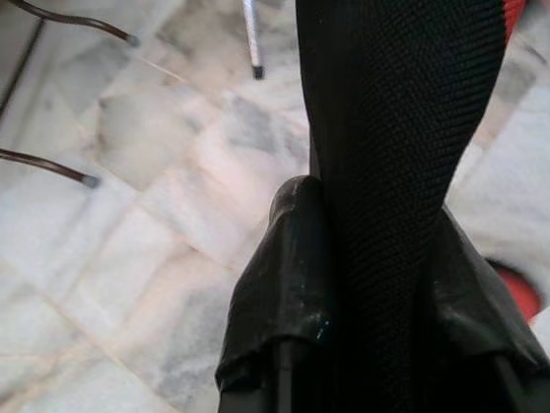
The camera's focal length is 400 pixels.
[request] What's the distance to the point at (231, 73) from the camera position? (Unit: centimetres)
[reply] 102.4 cm
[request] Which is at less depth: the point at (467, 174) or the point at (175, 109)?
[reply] The point at (467, 174)
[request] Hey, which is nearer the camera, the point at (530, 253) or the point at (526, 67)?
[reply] The point at (530, 253)
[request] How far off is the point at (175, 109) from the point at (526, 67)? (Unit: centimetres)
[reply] 83.3 cm
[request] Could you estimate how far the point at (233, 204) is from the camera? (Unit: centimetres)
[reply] 84.7 cm
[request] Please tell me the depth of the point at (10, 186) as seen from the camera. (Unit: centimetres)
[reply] 96.3 cm
